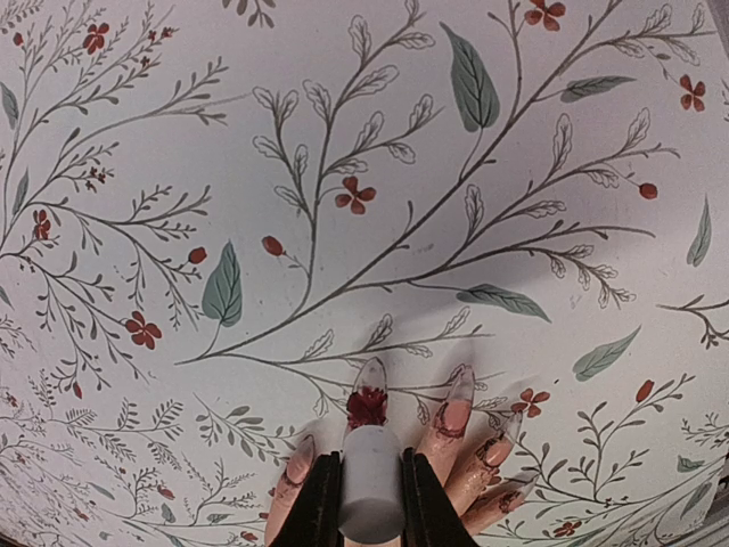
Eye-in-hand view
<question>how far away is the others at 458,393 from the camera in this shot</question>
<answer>Around 4.9 inches</answer>
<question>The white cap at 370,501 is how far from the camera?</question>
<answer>Around 2.7 inches</answer>
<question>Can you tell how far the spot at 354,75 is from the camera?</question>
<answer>Around 4.3 inches</answer>
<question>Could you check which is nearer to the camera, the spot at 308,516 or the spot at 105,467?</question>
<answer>The spot at 308,516</answer>
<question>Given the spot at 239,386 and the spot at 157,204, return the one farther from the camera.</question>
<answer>The spot at 239,386</answer>
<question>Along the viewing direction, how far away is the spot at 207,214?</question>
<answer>Around 5.1 inches</answer>
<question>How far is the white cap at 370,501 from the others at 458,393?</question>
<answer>Around 2.5 inches</answer>
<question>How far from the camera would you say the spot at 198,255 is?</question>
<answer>Around 5.3 inches</answer>
